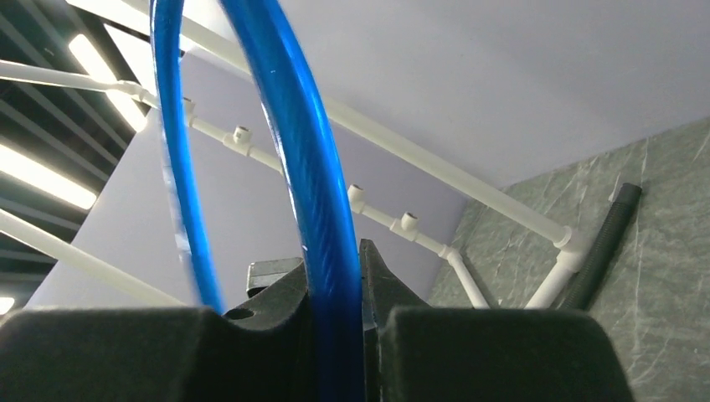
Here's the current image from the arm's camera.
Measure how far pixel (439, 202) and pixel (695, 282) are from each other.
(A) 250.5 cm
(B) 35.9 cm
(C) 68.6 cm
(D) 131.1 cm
(C) 68.6 cm
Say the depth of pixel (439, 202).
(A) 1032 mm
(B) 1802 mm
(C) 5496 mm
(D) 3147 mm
(A) 1032 mm
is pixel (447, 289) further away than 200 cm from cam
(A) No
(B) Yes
(A) No
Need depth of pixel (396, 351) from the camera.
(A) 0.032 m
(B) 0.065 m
(A) 0.032 m
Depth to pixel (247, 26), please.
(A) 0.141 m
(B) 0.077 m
(B) 0.077 m
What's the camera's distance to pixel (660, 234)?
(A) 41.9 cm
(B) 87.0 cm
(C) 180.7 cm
(A) 41.9 cm
